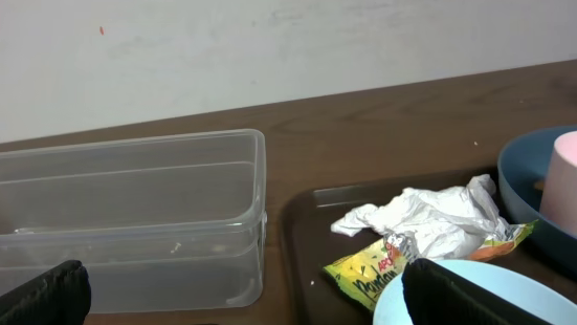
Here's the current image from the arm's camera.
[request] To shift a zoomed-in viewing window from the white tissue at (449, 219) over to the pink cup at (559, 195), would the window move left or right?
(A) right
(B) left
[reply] A
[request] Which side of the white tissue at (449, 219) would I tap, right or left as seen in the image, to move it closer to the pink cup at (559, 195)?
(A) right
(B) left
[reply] B
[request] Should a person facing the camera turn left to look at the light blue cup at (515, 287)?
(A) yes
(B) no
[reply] A
